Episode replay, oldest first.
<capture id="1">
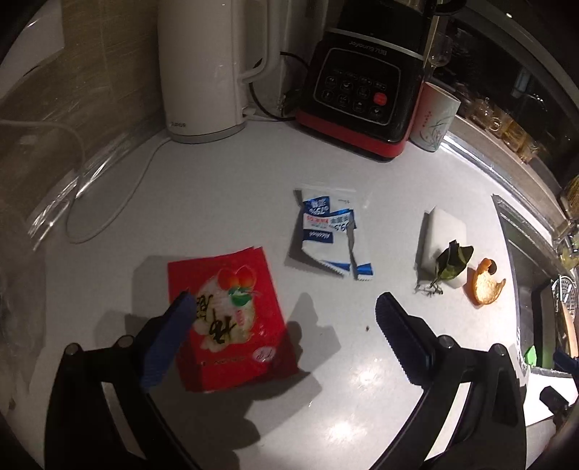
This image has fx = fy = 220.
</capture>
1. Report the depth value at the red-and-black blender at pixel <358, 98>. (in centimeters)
27 centimeters
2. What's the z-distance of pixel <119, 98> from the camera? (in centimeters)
23 centimeters
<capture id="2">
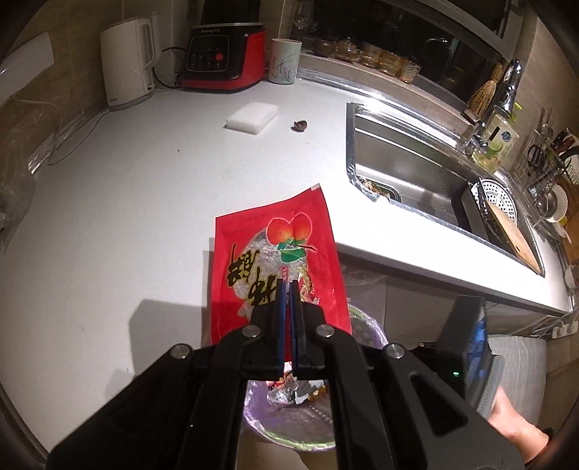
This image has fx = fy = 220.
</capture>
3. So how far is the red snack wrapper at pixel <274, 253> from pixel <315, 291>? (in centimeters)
4 centimeters
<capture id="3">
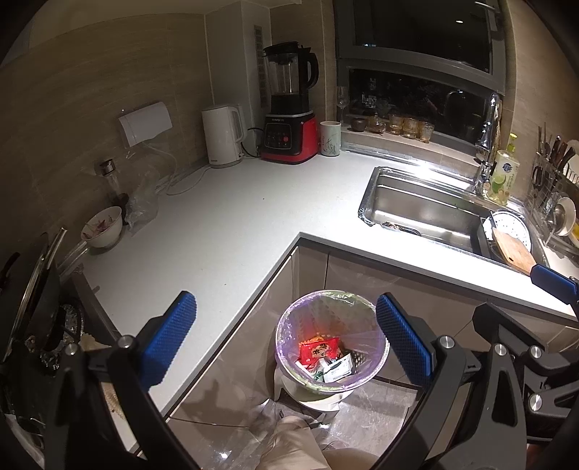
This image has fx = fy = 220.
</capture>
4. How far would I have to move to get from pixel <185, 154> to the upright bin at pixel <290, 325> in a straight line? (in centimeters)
76 centimeters
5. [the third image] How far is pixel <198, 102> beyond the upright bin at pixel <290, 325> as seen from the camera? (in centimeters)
26 centimeters
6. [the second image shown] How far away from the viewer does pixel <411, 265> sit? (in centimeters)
25 centimeters
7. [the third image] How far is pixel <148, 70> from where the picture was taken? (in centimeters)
51 centimeters
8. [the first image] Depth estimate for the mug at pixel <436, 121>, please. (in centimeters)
32 centimeters
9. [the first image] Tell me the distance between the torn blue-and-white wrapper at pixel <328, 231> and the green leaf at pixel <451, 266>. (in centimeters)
14 centimeters
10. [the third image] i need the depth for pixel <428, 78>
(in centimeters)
65 centimeters
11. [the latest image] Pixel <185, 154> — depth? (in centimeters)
82 centimeters
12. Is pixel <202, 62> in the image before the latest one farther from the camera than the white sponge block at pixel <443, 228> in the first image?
yes
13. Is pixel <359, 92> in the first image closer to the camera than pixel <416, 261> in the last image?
yes
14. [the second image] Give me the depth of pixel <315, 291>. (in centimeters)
13 centimeters
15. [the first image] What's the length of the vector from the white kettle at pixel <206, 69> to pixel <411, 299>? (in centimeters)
37 centimeters
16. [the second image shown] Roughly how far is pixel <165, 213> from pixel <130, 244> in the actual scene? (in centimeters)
6 centimeters
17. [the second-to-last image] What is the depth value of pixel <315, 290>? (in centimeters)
13 centimeters
